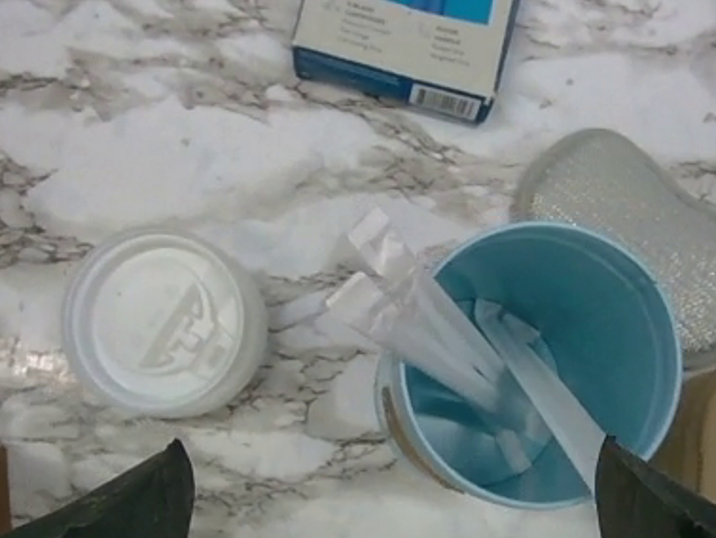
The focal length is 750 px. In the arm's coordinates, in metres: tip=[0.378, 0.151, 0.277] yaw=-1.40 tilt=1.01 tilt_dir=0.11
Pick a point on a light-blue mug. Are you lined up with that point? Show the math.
Light-blue mug: at (561, 277)
Going straight down, the gripper lands at: (361, 473)
Gap right in the image ≈ 0.086 m
Gap up in the image ≈ 0.086 m
Image right, in the arm's axes = (cos(yaw), sin(yaw)) = (cos(-1.40), sin(-1.40)) = (0.170, -0.985)
Image up, in the arm's axes = (-sin(yaw), cos(yaw)) = (0.985, 0.170)
Move = gap right × image right + gap up × image up = 0.086 × (0.170, -0.985) + 0.086 × (0.985, 0.170) = (0.099, -0.070) m
Target = tip + move = (0.378, 0.151) + (0.099, -0.070) = (0.477, 0.081) m
Distance to move = √(0.099² + (-0.070)²) = 0.121 m
Lined up (within 0.02 m)? 0.121 ≥ 0.02, so no
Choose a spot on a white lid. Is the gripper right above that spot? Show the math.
White lid: at (161, 311)
Going straight down, the gripper lands at: (361, 473)
Gap right in the image ≈ -0.101 m
Gap up in the image ≈ 0.080 m
Image right, in the arm's axes = (cos(yaw), sin(yaw)) = (cos(-1.40), sin(-1.40)) = (0.170, -0.985)
Image up, in the arm's axes = (-sin(yaw), cos(yaw)) = (0.985, 0.170)
Move = gap right × image right + gap up × image up = -0.101 × (0.170, -0.985) + 0.080 × (0.985, 0.170) = (0.062, 0.113) m
Target = tip + move = (0.378, 0.151) + (0.062, 0.113) = (0.440, 0.264) m
Distance to move = √(0.062² + 0.113²) = 0.129 m
Lined up (within 0.02 m)? 0.129 ≥ 0.02, so no
